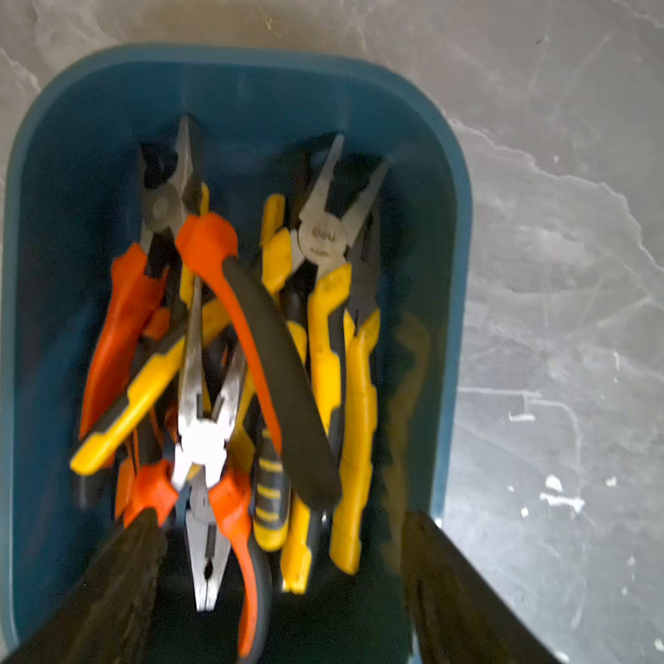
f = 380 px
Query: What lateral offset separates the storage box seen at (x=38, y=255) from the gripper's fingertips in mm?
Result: 91 millimetres to the left, approximately.
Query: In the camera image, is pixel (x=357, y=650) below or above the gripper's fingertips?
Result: In the camera image, pixel (x=357, y=650) is below the gripper's fingertips.
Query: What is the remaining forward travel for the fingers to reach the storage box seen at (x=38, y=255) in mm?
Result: Around 76 millimetres to go.
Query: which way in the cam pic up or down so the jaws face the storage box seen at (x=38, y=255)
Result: Up from the camera's view.
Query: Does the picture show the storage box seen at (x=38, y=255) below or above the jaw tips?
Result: The storage box seen at (x=38, y=255) appears above the jaw tips in the picture.
